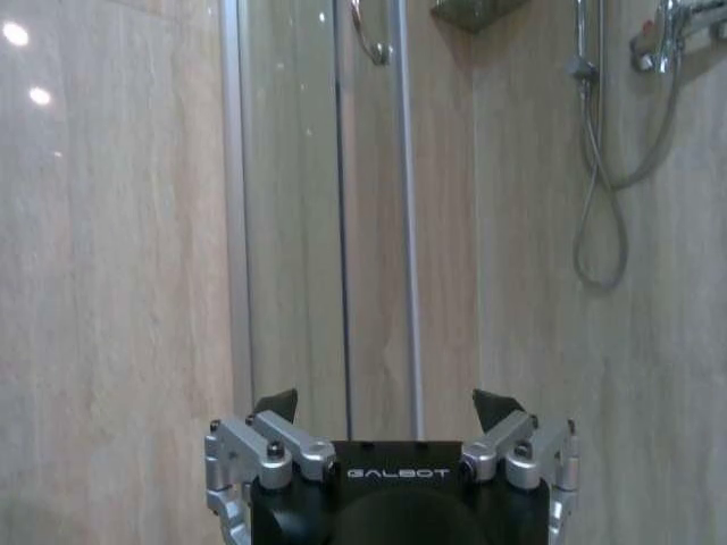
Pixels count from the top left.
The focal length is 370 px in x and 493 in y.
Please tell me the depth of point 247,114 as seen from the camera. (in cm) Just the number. 75.5
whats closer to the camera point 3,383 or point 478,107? point 3,383
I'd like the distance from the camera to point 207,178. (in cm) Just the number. 75.0
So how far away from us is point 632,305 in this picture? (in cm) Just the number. 92.9
